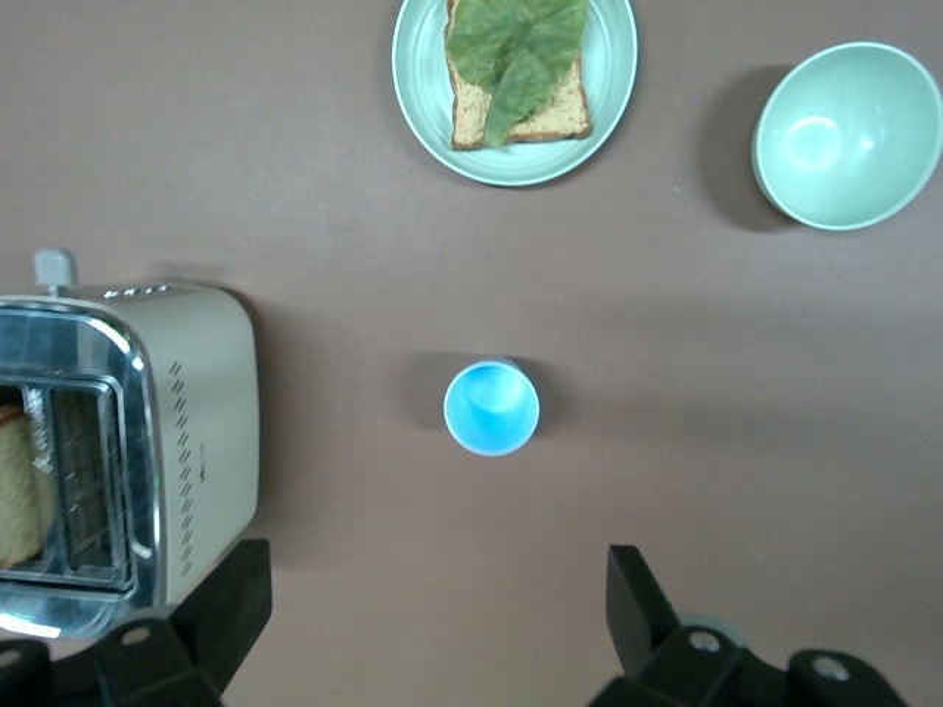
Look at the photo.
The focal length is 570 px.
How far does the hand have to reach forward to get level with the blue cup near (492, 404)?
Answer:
36.8 cm or so.
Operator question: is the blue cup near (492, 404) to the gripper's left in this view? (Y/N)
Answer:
N
